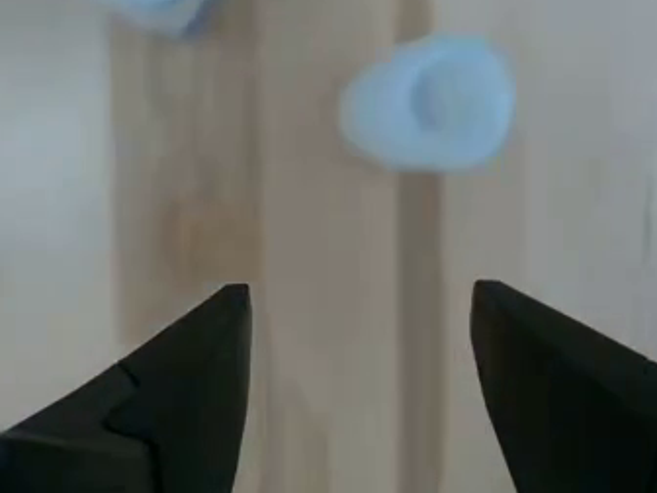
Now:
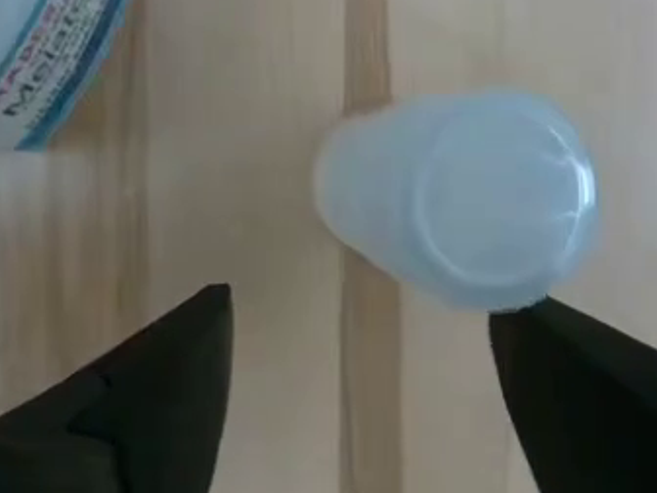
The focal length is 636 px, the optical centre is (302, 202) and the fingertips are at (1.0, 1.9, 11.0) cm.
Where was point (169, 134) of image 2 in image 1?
[274, 38]
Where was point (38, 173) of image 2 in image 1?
[188, 61]
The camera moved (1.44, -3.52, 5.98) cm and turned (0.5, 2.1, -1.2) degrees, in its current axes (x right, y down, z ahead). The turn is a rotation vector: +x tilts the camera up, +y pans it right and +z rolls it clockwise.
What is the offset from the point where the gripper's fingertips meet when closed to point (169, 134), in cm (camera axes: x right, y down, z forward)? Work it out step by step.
In image 1: (274, 38)
Lens distortion: small
Corrected for the turn = (274, 38) rotated by (-0.5, -2.1, 1.2) degrees = (254, 43)
Shift in y = 43 − 134 = -91 px
Pixels from centre = 43 − 202 = -159 px
Depth = (focal length × move down − pixels from centre × move ahead) / shift = (636 × (-3.52) − (-159) × 5.98) / (-91) = (-2238.72 − (-950.82)) / (-91) = -1287.9 / (-91) = 14.2 cm
Right of the camera = (x − centre x) × depth / focal length = (169 − 302) × 14.2 / 636 = -3.0 cm
Down from the camera = (y − centre y) × depth / focal length = (134 − 202) × 14.2 / 636 = -1.5 cm
From the fingertips = (right, down, depth) − fingertips = (-3.0, -1.5, 14.2) − (1.0, 1.9, 11.0) = (-4.0, -3.4, 3.2) cm
Would closing now pinch that exact spot? no
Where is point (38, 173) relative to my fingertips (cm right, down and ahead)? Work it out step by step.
In image 1: (188, 61)
Lens distortion: small
Corrected for the turn = (188, 61) rotated by (-0.5, -2.1, 1.2) degrees = (167, 63)
Shift in x = 167 − 38 = 129 px
Pixels from centre = 167 − 302 = -135 px
Depth = (focal length × move right − pixels from centre × move ahead) / shift = (636 × 1.44 − (-135) × 5.98) / 129 = (915.84 − (-807.3)) / 129 = 1723.14 / 129 = 13.4 cm
Right of the camera = (x − centre x) × depth / focal length = (38 − 302) × 13.4 / 636 = -5.6 cm
Down from the camera = (y − centre y) × depth / focal length = (173 − 202) × 13.4 / 636 = -0.6 cm
From the fingertips = (right, down, depth) − fingertips = (-5.6, -0.6, 13.4) − (1.0, 1.9, 11.0) = (-6.6, -2.5, 2.4) cm
Would closing now pinch that exact spot? no
